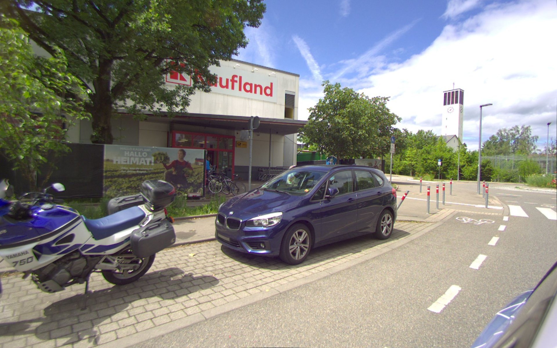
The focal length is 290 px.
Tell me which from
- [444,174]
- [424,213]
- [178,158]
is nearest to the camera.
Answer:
[424,213]

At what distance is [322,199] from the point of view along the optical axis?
198 inches

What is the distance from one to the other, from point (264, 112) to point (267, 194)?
22.9 meters

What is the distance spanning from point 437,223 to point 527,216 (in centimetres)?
391

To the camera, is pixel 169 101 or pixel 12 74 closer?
pixel 12 74

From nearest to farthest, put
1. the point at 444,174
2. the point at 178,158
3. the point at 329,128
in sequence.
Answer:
the point at 178,158 → the point at 329,128 → the point at 444,174

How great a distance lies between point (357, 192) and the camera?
5630 millimetres

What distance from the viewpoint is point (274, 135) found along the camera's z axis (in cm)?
2785

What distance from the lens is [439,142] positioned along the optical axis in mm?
51185

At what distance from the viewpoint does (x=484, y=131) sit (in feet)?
54.7

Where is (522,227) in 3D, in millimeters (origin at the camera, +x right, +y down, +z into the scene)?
(6543, 1441, 7624)

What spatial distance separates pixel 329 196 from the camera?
5.13m

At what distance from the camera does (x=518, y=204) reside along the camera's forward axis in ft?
42.3

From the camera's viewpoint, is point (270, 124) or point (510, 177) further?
point (510, 177)

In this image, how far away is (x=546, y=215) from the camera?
381 inches

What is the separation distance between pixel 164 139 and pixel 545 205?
2343 centimetres

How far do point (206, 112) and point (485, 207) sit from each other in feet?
66.5

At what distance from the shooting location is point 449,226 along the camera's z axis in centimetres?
776

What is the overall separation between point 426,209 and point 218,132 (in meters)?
18.5

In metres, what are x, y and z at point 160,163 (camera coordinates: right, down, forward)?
(-4.32, -0.26, 10.89)

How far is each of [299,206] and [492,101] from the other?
1731 centimetres

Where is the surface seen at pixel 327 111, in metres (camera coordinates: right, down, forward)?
(3.50, -3.80, 19.10)

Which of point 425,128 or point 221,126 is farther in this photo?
point 425,128
